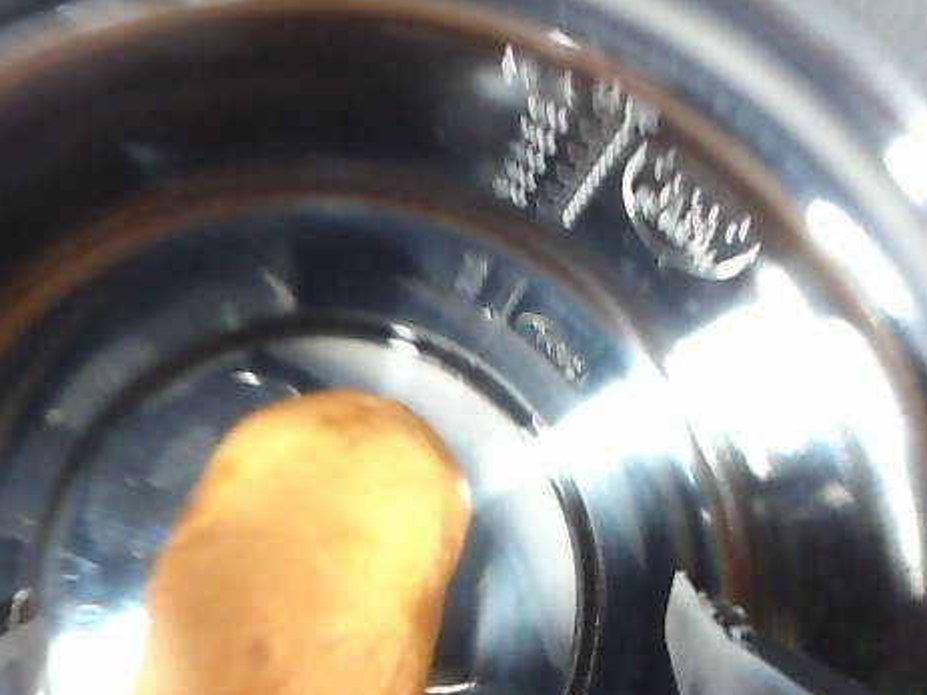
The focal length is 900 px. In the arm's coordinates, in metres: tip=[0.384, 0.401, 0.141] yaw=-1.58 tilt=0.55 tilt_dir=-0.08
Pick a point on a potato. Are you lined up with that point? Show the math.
Potato: at (297, 627)
Where the gripper would land: (355, 616)
Gap right in the image ≈ -0.010 m
Gap up in the image ≈ -0.001 m
Image right, in the arm's axes = (cos(yaw), sin(yaw)) = (cos(-1.58), sin(-1.58)) = (-0.009, -1.000)
Image up, in the arm's axes = (-sin(yaw), cos(yaw)) = (1.000, -0.009)
Move = gap right × image right + gap up × image up = -0.010 × (-0.009, -1.000) + (-0.001) × (1.000, -0.009) = (-0.001, 0.010) m
Goal = tip + move = (0.384, 0.401) + (-0.001, 0.010) = (0.383, 0.411) m
Length of the move = √((-0.001)² + 0.010²) = 0.010 m
Lined up (within 0.02 m)? 0.010 < 0.02, so yes
